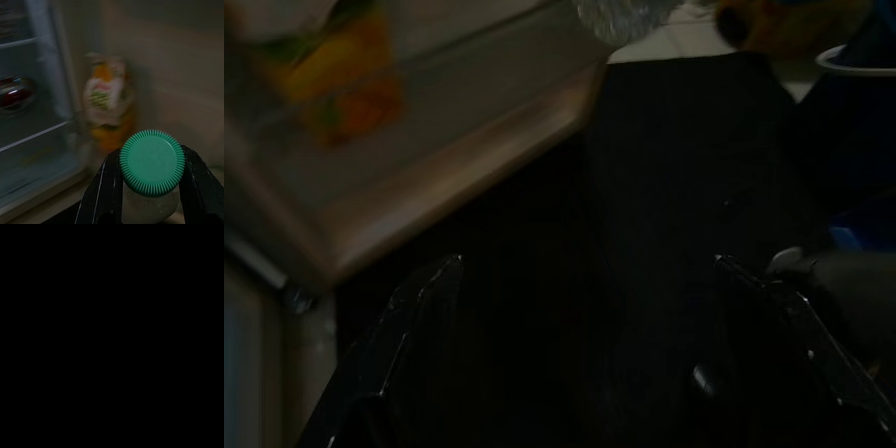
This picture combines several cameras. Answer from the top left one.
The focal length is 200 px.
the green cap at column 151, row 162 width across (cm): 2.8
